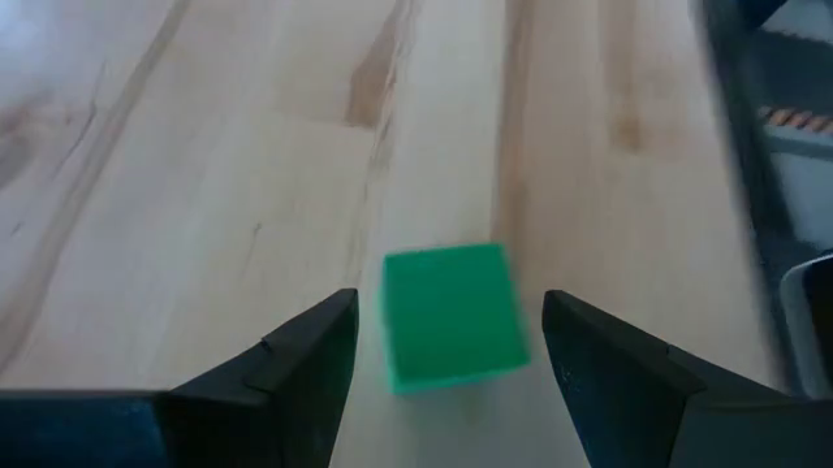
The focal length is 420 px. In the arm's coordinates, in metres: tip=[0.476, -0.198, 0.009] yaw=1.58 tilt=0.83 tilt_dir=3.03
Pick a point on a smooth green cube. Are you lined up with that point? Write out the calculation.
Smooth green cube: pixel (453, 316)
Where the gripper would land if it went straight down: (458, 311)
Error right in the image: about -0.003 m
Error up in the image: about -0.004 m
Image right, in the arm's axes = (cos(yaw), sin(yaw)) = (cos(1.58), sin(1.58)) = (-0.009, 1.000)
Image up, in the arm's axes = (-sin(yaw), cos(yaw)) = (-1.000, -0.009)
Move = error right * image right + error up * image up = -0.003 * (-0.009, 1.000) + (-0.004) * (-1.000, -0.009) = (0.004, -0.003) m
Goal = tip + move = (0.476, -0.198) + (0.004, -0.003) = (0.480, -0.201) m
Length of the move = sqrt(0.004^2 + (-0.003)^2) = 0.005 m
Lined up (within 0.02 m)? 0.005 < 0.02, so yes
